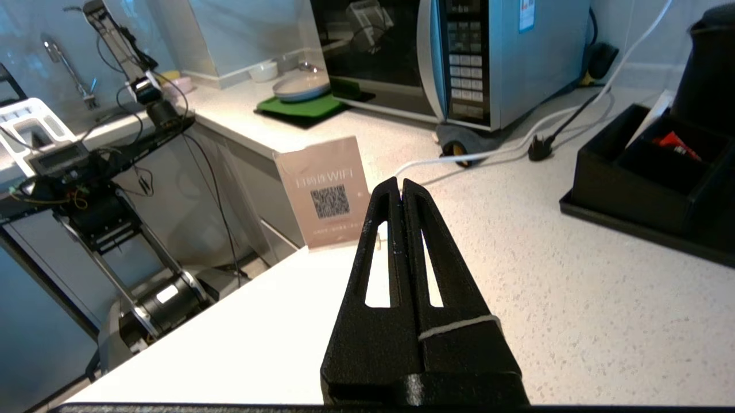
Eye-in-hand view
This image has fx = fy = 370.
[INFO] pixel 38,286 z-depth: 132.0 cm
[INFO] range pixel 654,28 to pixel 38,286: 192.1 cm
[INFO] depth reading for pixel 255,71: 139.1 cm
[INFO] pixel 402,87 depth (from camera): 75.1 cm
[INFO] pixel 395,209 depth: 10.6 cm
